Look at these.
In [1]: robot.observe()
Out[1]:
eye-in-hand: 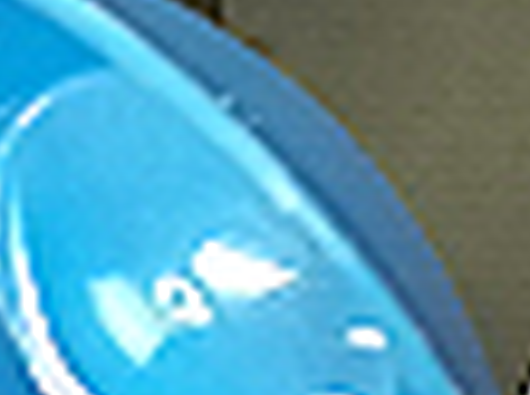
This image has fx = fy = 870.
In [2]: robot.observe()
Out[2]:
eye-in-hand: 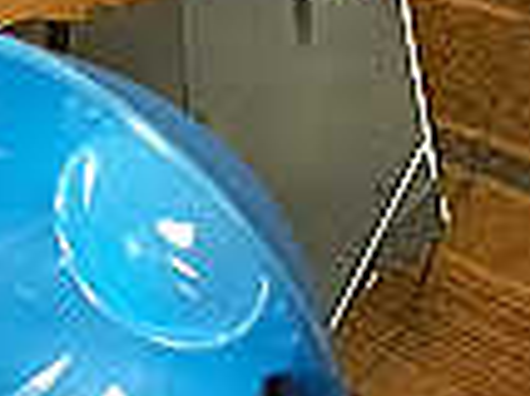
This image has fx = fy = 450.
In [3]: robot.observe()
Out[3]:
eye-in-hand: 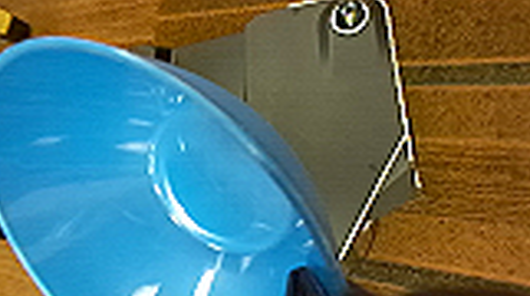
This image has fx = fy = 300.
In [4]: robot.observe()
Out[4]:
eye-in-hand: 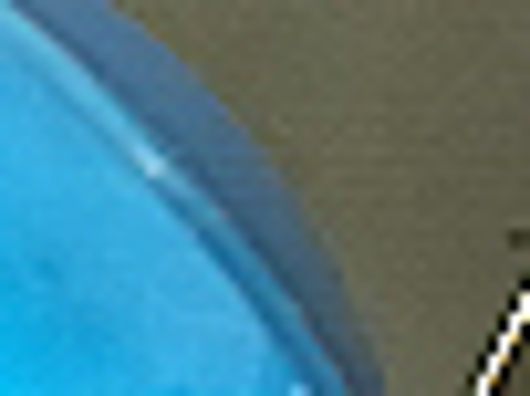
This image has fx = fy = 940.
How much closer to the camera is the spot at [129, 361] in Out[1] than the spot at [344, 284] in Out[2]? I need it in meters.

0.21 metres

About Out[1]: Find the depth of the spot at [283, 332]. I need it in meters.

about 0.18 metres

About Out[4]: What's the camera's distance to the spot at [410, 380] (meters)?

about 0.43 metres

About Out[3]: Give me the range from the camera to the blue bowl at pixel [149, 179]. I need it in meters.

about 0.18 metres

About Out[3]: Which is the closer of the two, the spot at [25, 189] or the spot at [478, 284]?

the spot at [25, 189]

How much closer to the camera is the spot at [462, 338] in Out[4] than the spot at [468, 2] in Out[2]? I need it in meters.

0.27 metres

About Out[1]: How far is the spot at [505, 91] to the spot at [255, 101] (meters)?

about 0.32 metres

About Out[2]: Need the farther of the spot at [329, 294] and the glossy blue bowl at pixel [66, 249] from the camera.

the spot at [329, 294]

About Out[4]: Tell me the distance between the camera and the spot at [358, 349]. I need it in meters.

about 0.11 metres

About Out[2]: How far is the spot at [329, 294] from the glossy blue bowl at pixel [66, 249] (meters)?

about 0.27 metres

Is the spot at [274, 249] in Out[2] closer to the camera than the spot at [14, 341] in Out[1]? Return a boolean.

true

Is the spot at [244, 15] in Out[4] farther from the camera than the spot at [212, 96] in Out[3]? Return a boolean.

true

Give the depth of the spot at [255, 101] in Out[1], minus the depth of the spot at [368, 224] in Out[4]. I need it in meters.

-0.34 metres

